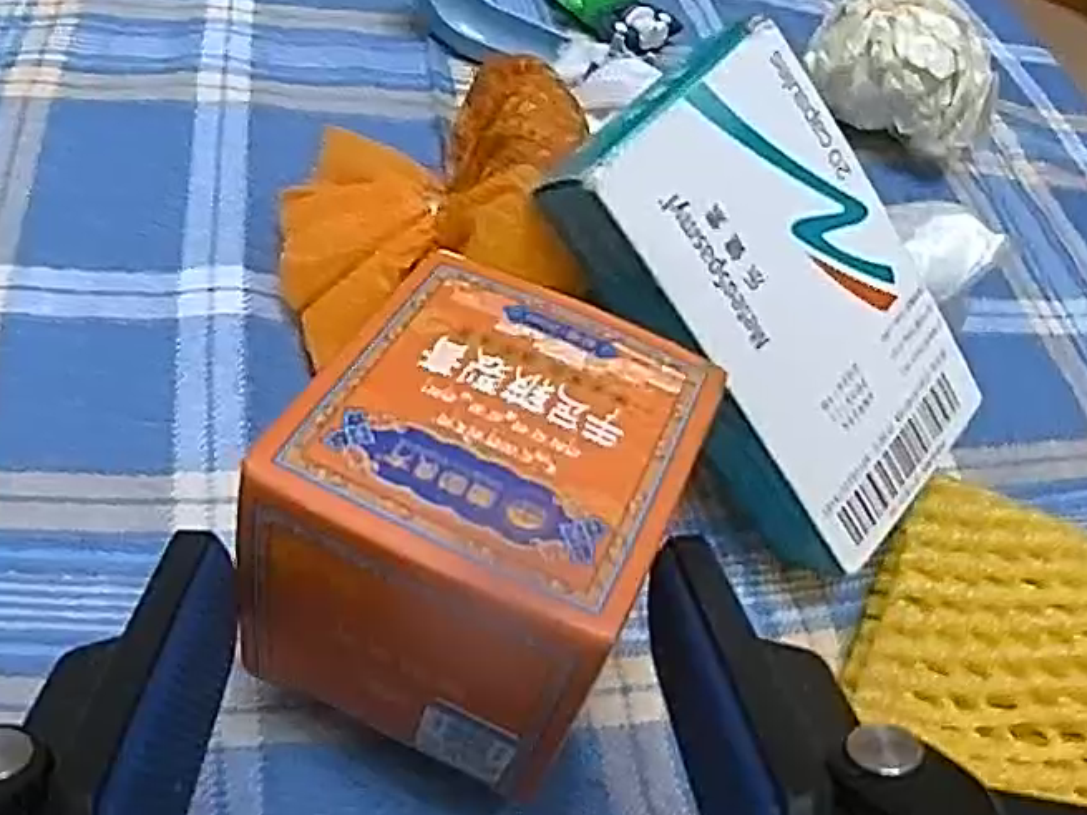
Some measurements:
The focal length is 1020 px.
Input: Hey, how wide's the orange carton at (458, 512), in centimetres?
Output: My estimate is 4.3 cm.
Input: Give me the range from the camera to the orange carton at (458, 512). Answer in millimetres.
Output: I'd say 106 mm.
